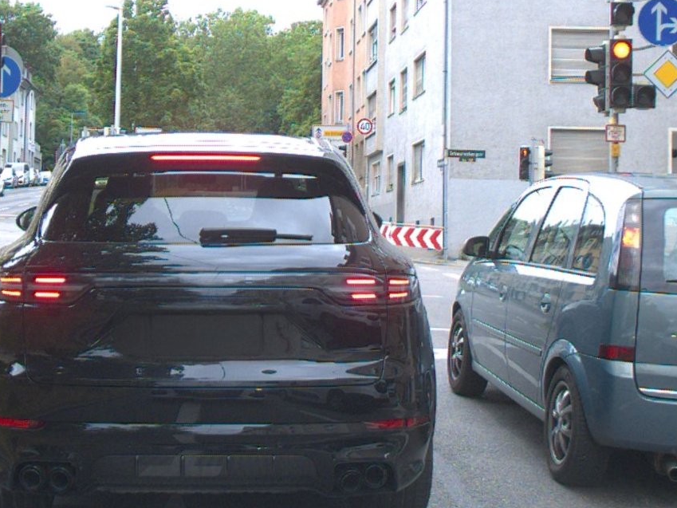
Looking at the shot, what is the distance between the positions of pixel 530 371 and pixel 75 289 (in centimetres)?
357

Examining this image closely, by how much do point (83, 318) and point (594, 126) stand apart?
109 feet

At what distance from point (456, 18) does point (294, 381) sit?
3261 cm

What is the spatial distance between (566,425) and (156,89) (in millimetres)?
54972

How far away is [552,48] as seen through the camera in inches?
1446

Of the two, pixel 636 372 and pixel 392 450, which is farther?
pixel 636 372

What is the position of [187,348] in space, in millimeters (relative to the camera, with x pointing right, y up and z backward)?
(-565, -336, -4821)

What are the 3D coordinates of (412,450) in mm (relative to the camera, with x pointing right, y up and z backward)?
(281, -722, -5082)

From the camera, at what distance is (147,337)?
4615 mm

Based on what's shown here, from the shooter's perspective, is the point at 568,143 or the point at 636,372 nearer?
the point at 636,372

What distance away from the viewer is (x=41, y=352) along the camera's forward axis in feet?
15.6

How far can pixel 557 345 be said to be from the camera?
6795 millimetres

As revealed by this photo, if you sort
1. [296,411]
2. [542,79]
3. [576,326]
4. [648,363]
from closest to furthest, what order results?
[296,411] → [648,363] → [576,326] → [542,79]

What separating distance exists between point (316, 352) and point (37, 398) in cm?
109

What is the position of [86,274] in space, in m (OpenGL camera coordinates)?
(-0.97, -0.08, -4.92)

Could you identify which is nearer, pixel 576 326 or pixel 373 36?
pixel 576 326

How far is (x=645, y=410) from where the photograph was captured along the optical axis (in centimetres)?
639

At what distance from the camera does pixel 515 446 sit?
25.2 ft

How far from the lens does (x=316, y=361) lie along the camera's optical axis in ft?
15.7

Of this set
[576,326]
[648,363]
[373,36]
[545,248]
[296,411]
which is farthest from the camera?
[373,36]

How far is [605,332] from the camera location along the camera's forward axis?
6620 millimetres

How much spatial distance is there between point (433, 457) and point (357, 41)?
55.4m

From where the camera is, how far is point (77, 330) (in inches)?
190
